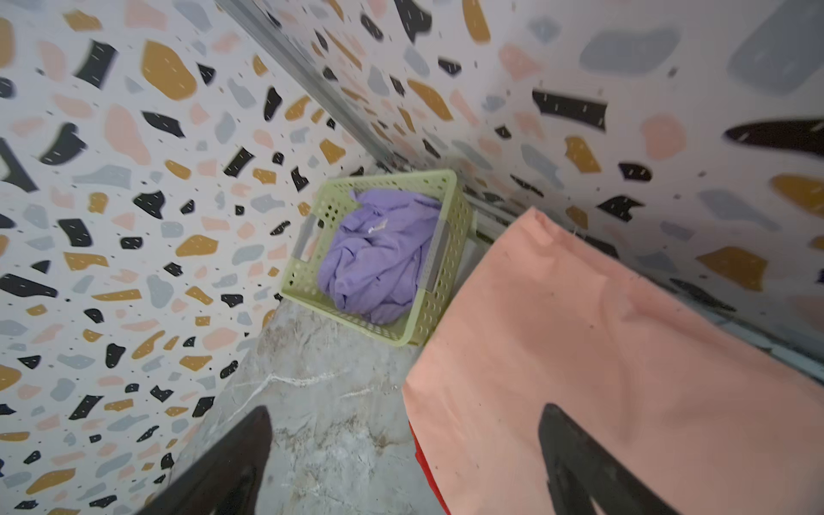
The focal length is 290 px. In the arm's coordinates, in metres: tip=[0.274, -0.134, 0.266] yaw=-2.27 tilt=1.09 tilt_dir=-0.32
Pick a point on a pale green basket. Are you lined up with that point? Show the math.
Pale green basket: pixel (436, 183)
Where the gripper would land if lowered vertically: (524, 420)
Error right in the picture ≈ -0.071 m
Error up in the picture ≈ 0.259 m
Picture right, in the arm's axes = (cos(yaw), sin(yaw)) = (cos(-2.27), sin(-2.27)) = (-0.644, -0.765)
Picture up, in the arm's axes = (-sin(yaw), cos(yaw)) = (0.765, -0.644)
Move = error right * picture right + error up * picture up = -0.071 * (-0.644, -0.765) + 0.259 * (0.765, -0.644) = (0.244, -0.112) m
Goal = tip + move = (0.274, -0.134) + (0.244, -0.112) = (0.518, -0.246) m
Distance to move = sqrt(0.244^2 + (-0.112)^2) = 0.268 m
Lined up (within 0.02 m)? 0.268 >= 0.02, so no
